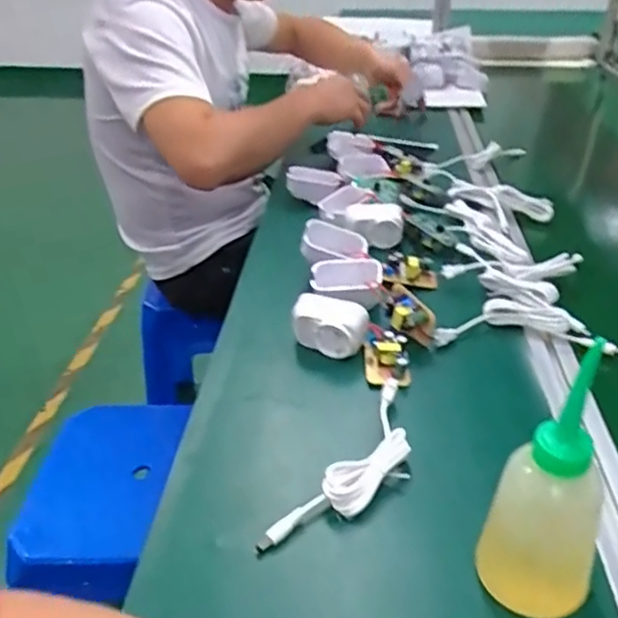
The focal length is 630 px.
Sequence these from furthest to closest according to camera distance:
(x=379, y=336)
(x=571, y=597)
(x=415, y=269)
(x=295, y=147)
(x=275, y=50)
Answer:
1. (x=275, y=50)
2. (x=295, y=147)
3. (x=415, y=269)
4. (x=379, y=336)
5. (x=571, y=597)

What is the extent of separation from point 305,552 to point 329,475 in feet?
0.175

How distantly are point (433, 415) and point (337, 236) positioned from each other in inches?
10.08

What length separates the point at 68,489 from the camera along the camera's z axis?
35.03 inches

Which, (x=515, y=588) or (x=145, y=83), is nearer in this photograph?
(x=515, y=588)

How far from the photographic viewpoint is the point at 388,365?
0.556 metres

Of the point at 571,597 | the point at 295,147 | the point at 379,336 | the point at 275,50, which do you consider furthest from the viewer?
the point at 275,50

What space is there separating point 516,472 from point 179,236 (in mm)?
923

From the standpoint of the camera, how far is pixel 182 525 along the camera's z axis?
17.05 inches

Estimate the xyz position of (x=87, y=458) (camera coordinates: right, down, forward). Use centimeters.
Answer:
(-31.6, 21.3, 91.0)

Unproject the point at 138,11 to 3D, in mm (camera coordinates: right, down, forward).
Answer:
(-262, -459, 1001)

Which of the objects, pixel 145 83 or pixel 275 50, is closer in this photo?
pixel 145 83

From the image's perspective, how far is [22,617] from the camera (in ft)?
0.837

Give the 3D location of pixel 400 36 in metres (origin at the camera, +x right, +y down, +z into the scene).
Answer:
(0.222, -0.661, 1.549)

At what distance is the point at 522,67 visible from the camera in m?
1.750

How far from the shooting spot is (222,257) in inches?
46.53

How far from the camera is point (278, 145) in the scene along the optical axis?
0.981 meters

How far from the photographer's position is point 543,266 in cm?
68.3

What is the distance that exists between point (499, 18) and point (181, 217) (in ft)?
3.712

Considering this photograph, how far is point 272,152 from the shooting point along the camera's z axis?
0.984 metres

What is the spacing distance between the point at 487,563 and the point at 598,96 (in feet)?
5.615

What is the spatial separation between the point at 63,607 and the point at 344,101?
914mm

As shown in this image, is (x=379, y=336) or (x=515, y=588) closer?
(x=515, y=588)
